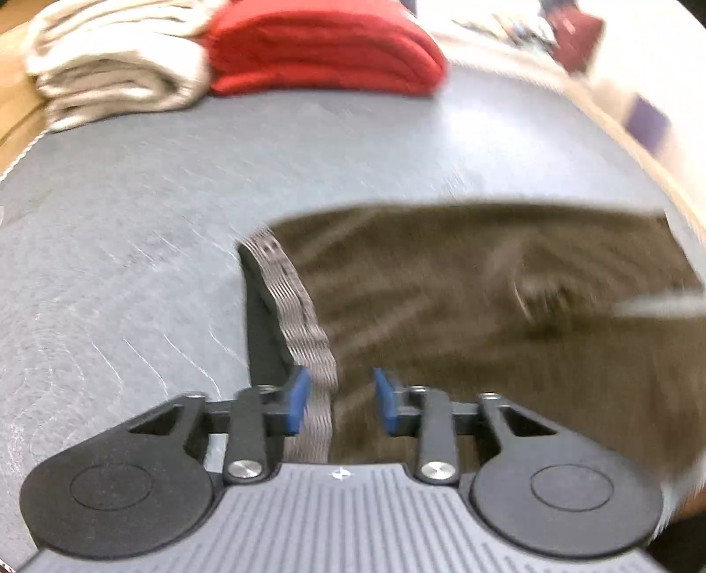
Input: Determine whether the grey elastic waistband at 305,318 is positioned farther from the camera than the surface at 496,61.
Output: nope
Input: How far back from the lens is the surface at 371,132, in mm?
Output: 564
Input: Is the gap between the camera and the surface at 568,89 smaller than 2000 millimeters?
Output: yep
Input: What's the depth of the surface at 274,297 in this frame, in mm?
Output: 302
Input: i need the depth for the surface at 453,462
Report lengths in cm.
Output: 6.2
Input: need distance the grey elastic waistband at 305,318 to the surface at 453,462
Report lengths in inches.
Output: 9.4
